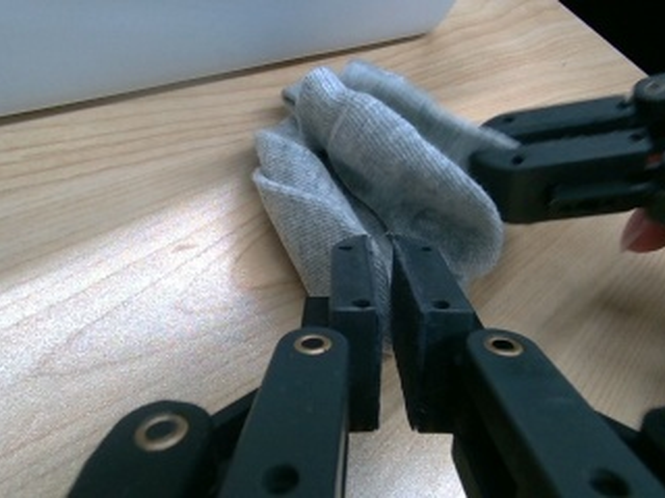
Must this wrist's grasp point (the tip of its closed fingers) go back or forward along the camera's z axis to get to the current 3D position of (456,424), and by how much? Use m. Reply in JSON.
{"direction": "back", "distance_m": 0.043}

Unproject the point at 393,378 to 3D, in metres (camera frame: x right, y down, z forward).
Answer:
(0.015, 0.032, 0.110)

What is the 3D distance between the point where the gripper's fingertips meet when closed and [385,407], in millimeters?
33

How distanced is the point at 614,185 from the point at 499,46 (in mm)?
220

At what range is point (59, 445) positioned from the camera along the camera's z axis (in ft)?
0.278

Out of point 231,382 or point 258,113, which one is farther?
point 258,113

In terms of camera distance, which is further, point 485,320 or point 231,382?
point 485,320

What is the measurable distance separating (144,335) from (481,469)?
76mm

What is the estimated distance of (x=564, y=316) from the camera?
16.2 centimetres

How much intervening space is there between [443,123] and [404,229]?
0.036m

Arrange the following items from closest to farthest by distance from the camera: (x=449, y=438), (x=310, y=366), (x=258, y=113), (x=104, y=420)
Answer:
(x=310, y=366) < (x=104, y=420) < (x=449, y=438) < (x=258, y=113)

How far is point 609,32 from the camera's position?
0.439 metres

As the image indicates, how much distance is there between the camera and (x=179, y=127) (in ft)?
0.466

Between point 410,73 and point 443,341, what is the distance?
18.2cm

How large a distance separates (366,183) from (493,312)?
0.072m

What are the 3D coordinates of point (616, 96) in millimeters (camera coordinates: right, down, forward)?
(77, -42, 121)

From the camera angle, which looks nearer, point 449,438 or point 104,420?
point 104,420

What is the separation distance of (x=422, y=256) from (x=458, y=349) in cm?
2.0

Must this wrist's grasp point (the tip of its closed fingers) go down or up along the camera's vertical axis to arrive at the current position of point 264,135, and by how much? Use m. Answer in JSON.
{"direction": "up", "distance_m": 0.038}

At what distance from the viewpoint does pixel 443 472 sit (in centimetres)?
11.0

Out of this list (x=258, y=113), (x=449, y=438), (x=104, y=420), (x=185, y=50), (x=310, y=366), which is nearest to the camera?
(x=310, y=366)

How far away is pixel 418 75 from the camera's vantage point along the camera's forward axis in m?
0.223

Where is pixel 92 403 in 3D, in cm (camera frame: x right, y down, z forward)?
(-4.8, 3.1, 9.1)

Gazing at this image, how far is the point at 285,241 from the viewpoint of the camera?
0.111m

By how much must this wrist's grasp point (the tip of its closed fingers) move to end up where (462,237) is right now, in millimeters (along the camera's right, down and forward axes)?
(21, -10, -4)

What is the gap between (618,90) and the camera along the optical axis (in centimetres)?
33.2

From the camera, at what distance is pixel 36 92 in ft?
0.383
